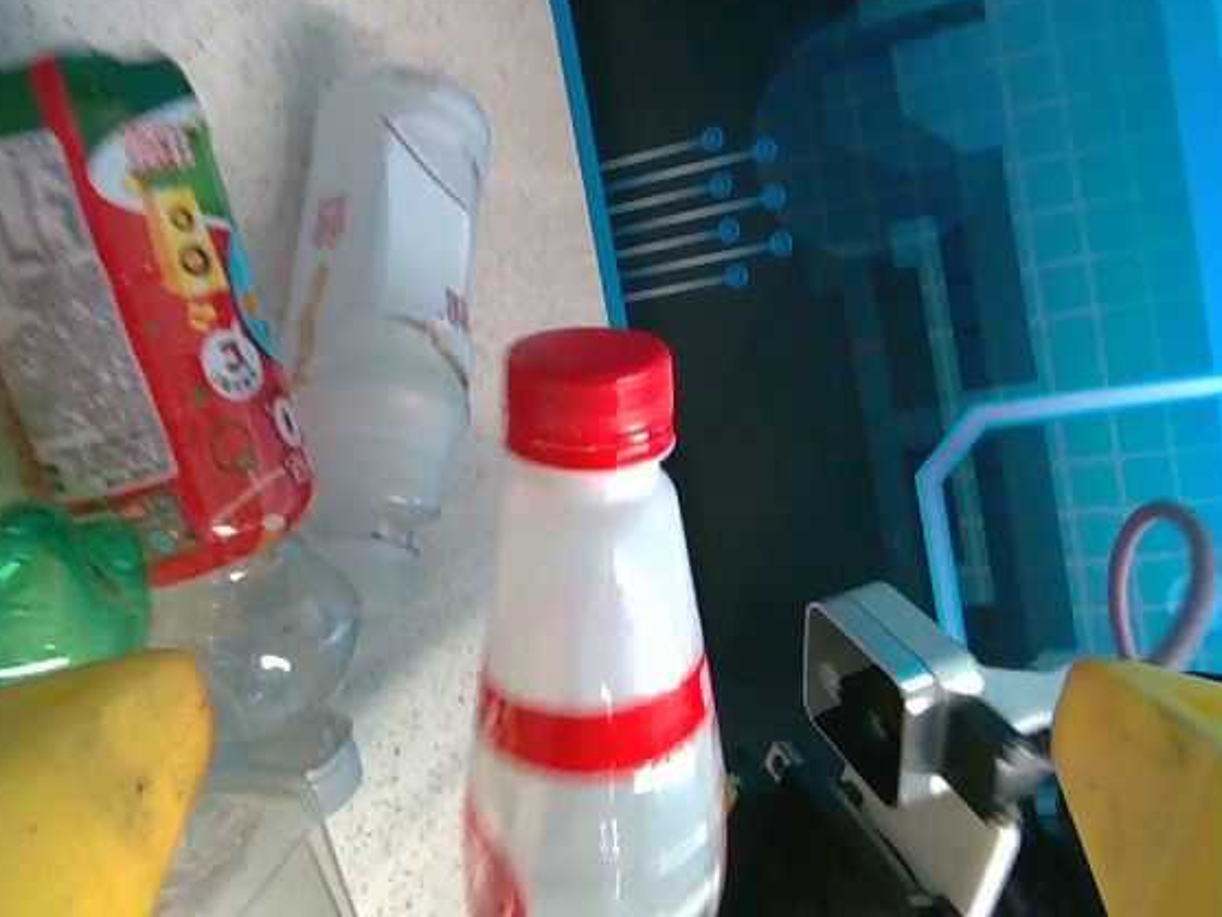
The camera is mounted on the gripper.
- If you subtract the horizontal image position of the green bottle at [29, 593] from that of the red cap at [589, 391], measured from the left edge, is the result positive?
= yes
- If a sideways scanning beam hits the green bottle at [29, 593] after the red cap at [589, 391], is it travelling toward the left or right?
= left
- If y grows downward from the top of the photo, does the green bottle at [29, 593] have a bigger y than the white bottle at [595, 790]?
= no
